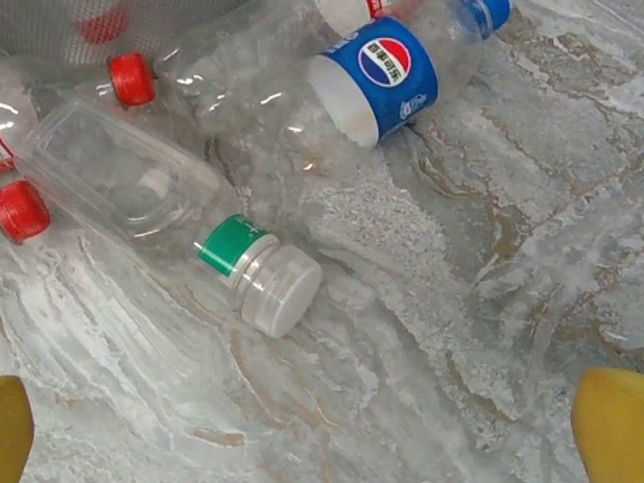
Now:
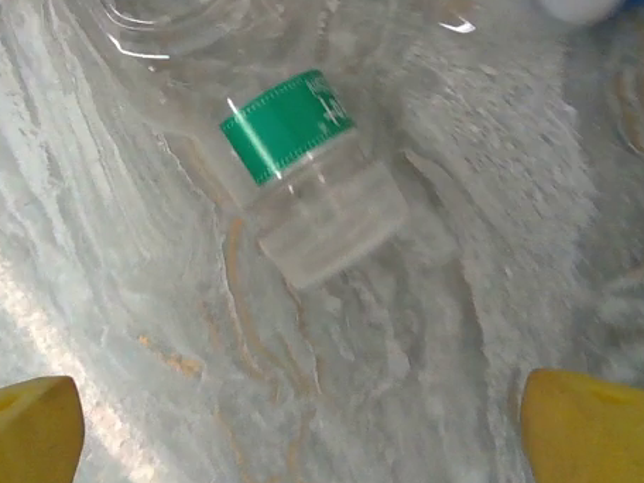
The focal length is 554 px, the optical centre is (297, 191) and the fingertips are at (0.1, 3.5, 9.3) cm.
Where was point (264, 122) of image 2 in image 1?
[217, 245]
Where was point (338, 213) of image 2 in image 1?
[271, 275]
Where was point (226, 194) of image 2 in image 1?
[222, 317]
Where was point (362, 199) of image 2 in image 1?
[283, 263]
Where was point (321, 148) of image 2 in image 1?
[252, 248]
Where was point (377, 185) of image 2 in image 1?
[291, 254]
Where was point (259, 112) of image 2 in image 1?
[212, 241]
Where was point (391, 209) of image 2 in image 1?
[305, 264]
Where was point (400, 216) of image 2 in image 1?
[311, 267]
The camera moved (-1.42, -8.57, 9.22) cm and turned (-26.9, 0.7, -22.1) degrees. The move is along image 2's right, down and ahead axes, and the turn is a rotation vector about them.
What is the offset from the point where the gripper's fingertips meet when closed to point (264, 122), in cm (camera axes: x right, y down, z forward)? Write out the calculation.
Match in image 1: (217, 245)
Lens distortion: small
Corrected for the turn = (217, 245) rotated by (26.9, -0.7, 22.1) degrees = (241, -59)
Disparity in y = -59 - 122 = -181 px
Pixels from centre = -59 - 191 = -250 px
Depth = (focal length * move down - pixels from centre * move ahead) / disparity = (554 * (-8.57) - (-250) * 9.22) / (-181) = (-4747.78 - (-2305)) / (-181) = -2442.78 / (-181) = 13.5 cm
Right of the camera = (x - centre x) * depth / focal length = (264 - 297) * 13.5 / 554 = -0.8 cm
Down from the camera = (y - centre y) * depth / focal length = (122 - 191) * 13.5 / 554 = -1.7 cm
From the fingertips = (right, down, depth) - fingertips = (-0.8, -1.7, 13.5) - (0.1, 3.5, 9.3) = (-0.9, -5.2, 4.2) cm
Between the fingers? no
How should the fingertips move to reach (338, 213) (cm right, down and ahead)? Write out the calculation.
Match in image 1: (271, 275)
Lens distortion: small
Corrected for the turn = (271, 275) rotated by (26.9, -0.7, 22.1) degrees = (284, -4)
Disparity in y = -4 - 213 = -217 px
Pixels from centre = -4 - 191 = -195 px
Depth = (focal length * move down - pixels from centre * move ahead) / disparity = (554 * (-8.57) - (-195) * 9.22) / (-217) = (-4747.78 - (-1797.9)) / (-217) = -2949.88 / (-217) = 13.6 cm
Right of the camera = (x - centre x) * depth / focal length = (338 - 297) * 13.6 / 554 = 1.0 cm
Down from the camera = (y - centre y) * depth / focal length = (213 - 191) * 13.6 / 554 = 0.5 cm
From the fingertips = (right, down, depth) - fingertips = (1.0, 0.5, 13.6) - (0.1, 3.5, 9.3) = (0.9, -3.0, 4.3) cm
Between the fingers? no
